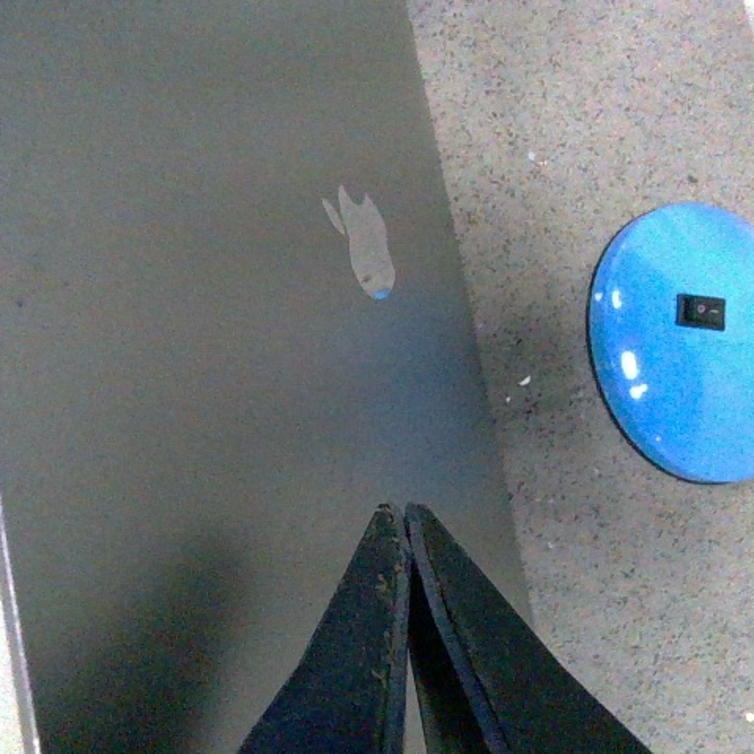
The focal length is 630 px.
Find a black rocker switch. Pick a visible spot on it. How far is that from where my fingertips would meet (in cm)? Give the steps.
Where the fingertips would meet: at (384, 524), depth ≈ 10.0 cm
Black rocker switch: at (701, 310), depth ≈ 27.1 cm
Ahead = object depth - fingertip depth = 27.1 - 10.0 = 17.1 cm
Right of the fingertips ≈ 15.2 cm
Down from the fingertips ≈ -5.4 cm
Distance = √(ahead² + right² + down²) = √(17.1² + 15.2² + (-5.4)²) = 23.5 cm
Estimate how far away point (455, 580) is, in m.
0.079
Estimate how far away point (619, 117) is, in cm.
31.7
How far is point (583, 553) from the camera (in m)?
0.272
